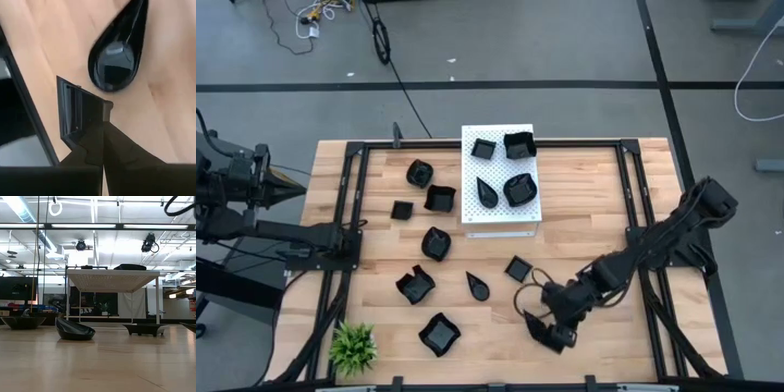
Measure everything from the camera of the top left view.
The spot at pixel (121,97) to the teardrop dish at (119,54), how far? 4.3 cm
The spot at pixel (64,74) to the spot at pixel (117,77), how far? 6.8 cm
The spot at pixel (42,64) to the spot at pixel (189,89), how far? 15.5 cm
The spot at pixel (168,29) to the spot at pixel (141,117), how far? 7.9 cm
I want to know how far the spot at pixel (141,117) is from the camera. 17.0 cm
